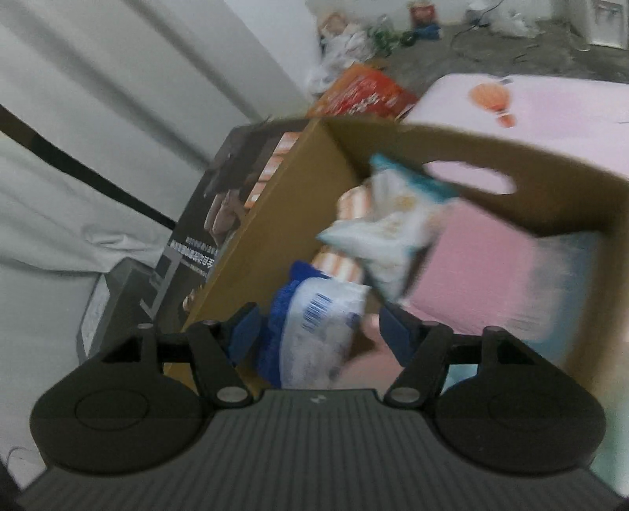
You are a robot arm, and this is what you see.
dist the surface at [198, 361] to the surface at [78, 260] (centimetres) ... 104.4
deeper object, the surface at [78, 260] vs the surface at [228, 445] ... surface at [78, 260]
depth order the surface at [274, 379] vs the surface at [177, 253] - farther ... surface at [177, 253]
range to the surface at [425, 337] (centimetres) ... 8.8
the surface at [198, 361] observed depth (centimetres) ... 6.7
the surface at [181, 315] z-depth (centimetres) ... 49.1
